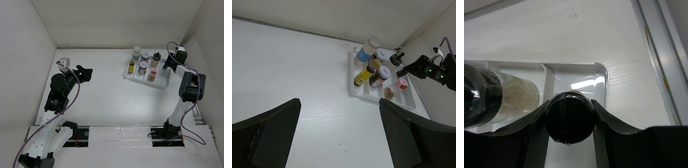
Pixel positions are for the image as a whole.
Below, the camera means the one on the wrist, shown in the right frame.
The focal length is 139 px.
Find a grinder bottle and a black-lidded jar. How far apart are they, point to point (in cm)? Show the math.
Grinder bottle: pixel (506, 96), depth ≈ 14.3 cm
Black-lidded jar: pixel (569, 119), depth ≈ 11.0 cm
Offset across the image ≈ 7.0 cm
Depth offset = 14.3 − 11.0 = 3.3 cm
Distance = √(offset across the image² + depth offset²) = √(7.0² + 3.3²) = 7.7 cm
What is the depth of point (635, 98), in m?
0.21
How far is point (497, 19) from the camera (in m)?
0.26
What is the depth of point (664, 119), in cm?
19.8
